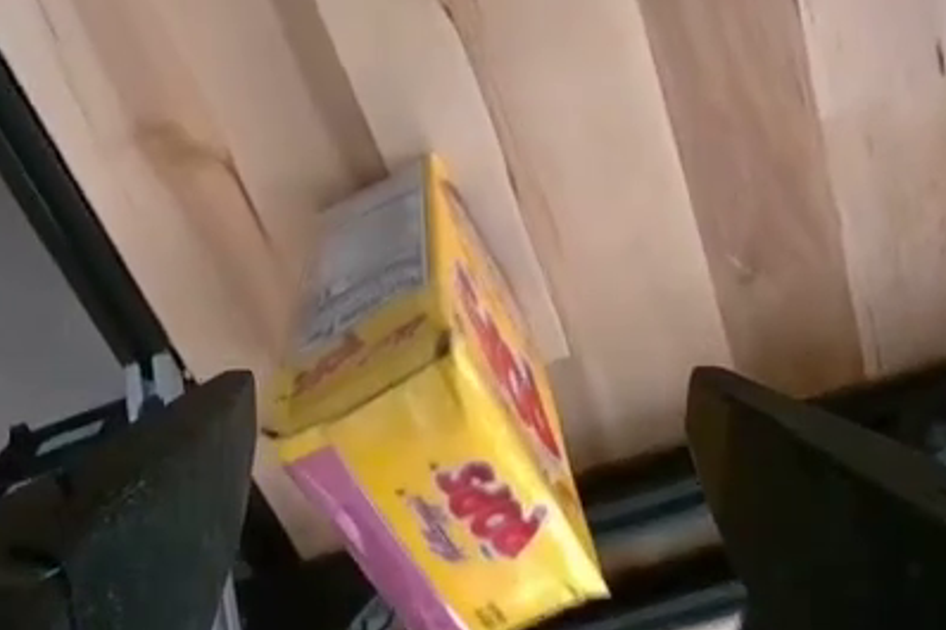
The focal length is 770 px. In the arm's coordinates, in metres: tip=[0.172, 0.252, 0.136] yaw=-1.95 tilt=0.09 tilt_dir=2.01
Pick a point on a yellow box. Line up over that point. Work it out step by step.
Yellow box: pixel (440, 421)
Going straight down, the gripper lands at: (472, 134)
Gap right in the picture ~ -0.006 m
Gap up in the picture ~ -0.020 m
Picture right, in the arm's axes = (cos(yaw), sin(yaw)) = (cos(-1.95), sin(-1.95)) = (-0.370, -0.929)
Picture up, in the arm's axes = (-sin(yaw), cos(yaw)) = (0.929, -0.370)
Move = gap right * picture right + gap up * picture up = -0.006 * (-0.370, -0.929) + (-0.020) * (0.929, -0.370) = (-0.016, 0.013) m
Target = tip + move = (0.172, 0.252) + (-0.016, 0.013) = (0.156, 0.265) m
Distance to move = sqrt((-0.016)**2 + 0.013**2) = 0.021 m
Lined up before moving (within 0.02 m)? 0.021 >= 0.02, so no
